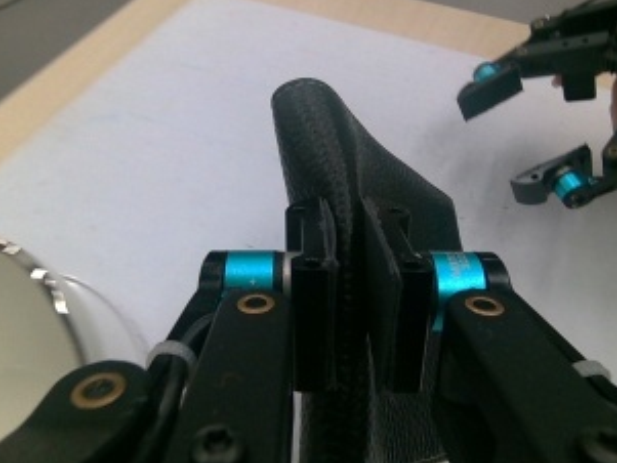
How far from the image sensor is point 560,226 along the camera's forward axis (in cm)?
29.3

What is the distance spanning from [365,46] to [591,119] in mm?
198

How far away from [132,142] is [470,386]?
1.024 ft

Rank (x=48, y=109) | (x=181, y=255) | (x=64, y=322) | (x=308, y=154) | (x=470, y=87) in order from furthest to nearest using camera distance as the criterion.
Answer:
(x=48, y=109) > (x=470, y=87) > (x=181, y=255) > (x=64, y=322) > (x=308, y=154)

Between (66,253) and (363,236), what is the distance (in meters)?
0.229

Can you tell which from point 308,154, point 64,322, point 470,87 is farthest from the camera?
point 470,87

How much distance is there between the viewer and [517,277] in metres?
0.269

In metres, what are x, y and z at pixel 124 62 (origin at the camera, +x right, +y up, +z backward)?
(-0.158, 0.145, -0.378)

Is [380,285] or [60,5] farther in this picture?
[60,5]

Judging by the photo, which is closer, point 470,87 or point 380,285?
point 380,285

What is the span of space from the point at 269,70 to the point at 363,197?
29.9 centimetres

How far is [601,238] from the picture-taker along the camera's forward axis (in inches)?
11.33

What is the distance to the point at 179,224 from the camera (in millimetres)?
282

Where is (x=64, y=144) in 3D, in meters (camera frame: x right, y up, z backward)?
(-0.178, 0.063, -0.320)

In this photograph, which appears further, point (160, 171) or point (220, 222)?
point (160, 171)

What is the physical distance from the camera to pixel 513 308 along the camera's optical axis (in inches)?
2.82

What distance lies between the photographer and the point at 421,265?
0.081 meters

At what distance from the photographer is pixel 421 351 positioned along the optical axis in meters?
0.083

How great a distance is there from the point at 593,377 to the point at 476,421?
18 mm

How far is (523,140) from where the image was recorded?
0.340m

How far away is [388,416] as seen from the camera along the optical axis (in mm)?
107

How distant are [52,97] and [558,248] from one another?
1.302 feet

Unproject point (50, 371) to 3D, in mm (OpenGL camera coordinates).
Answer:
(-111, -60, -189)
